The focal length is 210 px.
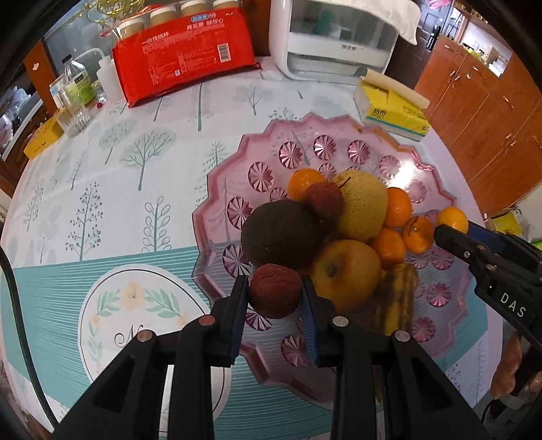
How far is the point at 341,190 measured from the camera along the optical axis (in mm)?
169

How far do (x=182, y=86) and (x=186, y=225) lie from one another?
339mm

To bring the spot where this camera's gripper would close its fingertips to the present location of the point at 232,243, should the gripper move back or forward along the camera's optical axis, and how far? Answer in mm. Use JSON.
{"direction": "forward", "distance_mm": 29}

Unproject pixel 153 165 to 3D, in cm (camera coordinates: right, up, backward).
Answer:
(-16.3, 9.0, -24.9)

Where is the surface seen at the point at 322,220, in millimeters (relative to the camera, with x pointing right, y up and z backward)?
(41, 7, -156)

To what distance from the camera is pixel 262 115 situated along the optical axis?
0.969 ft

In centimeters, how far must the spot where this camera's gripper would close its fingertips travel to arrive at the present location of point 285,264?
2.1

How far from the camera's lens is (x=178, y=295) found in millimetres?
188

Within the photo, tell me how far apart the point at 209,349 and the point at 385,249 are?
173mm

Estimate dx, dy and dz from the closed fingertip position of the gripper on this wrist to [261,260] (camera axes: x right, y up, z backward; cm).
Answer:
(-0.5, 1.4, -1.2)

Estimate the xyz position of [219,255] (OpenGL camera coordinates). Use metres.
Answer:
(-0.036, -0.019, -0.145)

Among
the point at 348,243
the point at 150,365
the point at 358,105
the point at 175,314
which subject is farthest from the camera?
the point at 358,105

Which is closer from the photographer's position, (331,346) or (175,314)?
(331,346)

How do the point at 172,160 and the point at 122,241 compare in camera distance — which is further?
the point at 172,160

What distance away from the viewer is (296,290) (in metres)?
0.11

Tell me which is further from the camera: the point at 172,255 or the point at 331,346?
the point at 172,255

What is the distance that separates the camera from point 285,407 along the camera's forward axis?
0.484 ft

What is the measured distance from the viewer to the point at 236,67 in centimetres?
33.7

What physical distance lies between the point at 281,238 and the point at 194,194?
0.14 m

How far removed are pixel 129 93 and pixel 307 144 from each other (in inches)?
14.67

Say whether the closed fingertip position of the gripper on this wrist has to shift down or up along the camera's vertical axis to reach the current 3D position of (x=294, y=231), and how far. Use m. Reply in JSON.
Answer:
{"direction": "up", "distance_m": 0.033}

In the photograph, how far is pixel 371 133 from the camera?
0.674 feet

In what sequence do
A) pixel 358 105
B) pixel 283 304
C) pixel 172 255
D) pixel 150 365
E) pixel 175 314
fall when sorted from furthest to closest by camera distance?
pixel 358 105, pixel 172 255, pixel 175 314, pixel 283 304, pixel 150 365

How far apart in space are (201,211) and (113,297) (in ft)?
0.52

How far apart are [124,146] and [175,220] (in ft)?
0.63

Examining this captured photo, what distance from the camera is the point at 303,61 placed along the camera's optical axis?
12.23 inches

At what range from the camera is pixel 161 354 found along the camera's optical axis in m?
0.06
